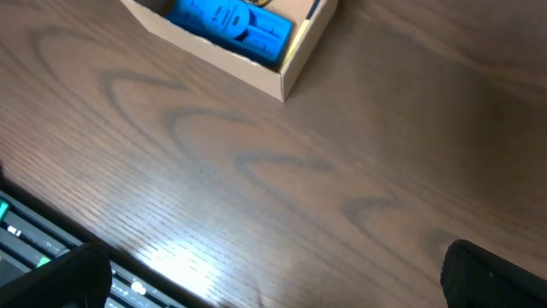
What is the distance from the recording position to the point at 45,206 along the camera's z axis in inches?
16.39

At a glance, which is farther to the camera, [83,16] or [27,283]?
[83,16]

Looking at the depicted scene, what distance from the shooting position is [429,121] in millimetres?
409

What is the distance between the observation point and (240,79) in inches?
16.58

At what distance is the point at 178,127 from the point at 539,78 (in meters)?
0.430

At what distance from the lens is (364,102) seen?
0.413 metres

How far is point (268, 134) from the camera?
414mm

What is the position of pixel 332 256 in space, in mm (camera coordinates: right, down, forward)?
(66, 114, 399)

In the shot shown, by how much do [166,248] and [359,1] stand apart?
37.3 cm

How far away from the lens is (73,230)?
0.413 m

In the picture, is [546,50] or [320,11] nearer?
[320,11]

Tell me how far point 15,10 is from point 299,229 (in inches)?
17.74

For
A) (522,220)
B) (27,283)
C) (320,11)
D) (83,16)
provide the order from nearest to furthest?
(27,283)
(320,11)
(522,220)
(83,16)

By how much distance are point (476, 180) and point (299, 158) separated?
203 mm

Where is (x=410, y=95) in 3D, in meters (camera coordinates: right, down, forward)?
(0.161, -0.069, 0.412)

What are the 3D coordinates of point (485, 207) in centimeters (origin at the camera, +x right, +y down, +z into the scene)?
(23.9, 6.0, 39.7)

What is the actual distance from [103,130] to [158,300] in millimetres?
206

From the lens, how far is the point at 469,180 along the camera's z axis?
0.401 metres

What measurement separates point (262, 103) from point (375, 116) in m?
0.134

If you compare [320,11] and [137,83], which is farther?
[137,83]

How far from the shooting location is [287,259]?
40.0 cm

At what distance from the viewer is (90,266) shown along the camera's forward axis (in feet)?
0.290

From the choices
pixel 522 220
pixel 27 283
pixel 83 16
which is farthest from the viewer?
pixel 83 16
